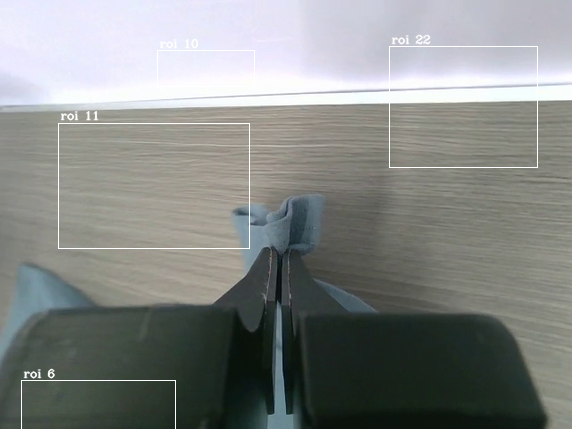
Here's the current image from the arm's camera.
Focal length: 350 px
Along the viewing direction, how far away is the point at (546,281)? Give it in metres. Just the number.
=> 0.231
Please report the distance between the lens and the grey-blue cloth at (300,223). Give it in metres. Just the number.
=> 0.150
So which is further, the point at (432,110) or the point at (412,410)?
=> point at (432,110)
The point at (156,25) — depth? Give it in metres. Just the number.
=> 0.281
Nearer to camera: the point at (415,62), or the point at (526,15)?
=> point at (526,15)
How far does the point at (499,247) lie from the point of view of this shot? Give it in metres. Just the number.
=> 0.245
